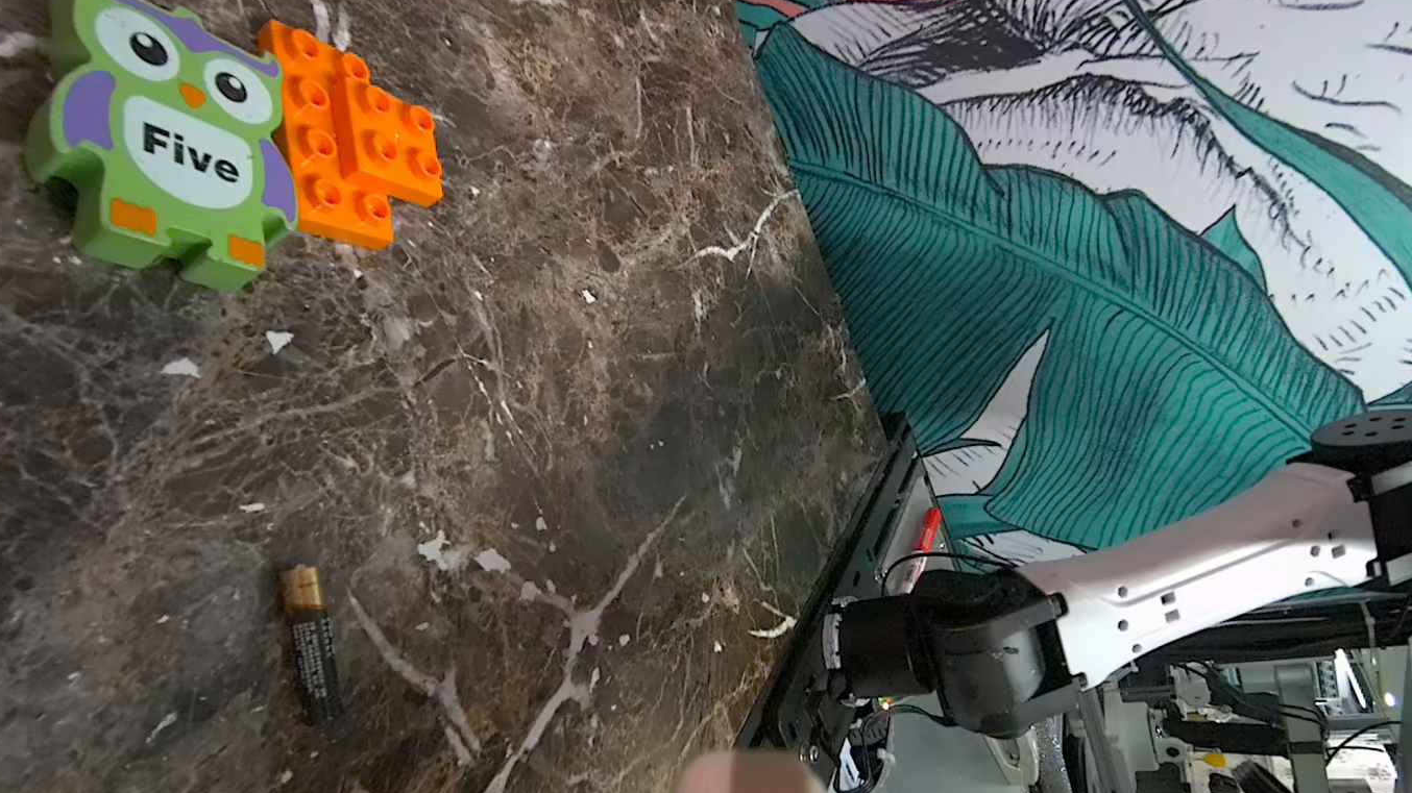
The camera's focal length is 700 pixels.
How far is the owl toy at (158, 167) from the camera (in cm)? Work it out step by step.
True size ≈ 7.1 cm
Edges: (133, 267), (197, 19)
Size in the image = √((197 - 133)² + (267 - 19)²) = 256 px
Depth = focal length · true size / size in the image = 700 · 7.1 / 256 = 19.4 cm
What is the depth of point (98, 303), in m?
0.184
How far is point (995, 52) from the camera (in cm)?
57.4
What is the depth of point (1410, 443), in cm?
38.9
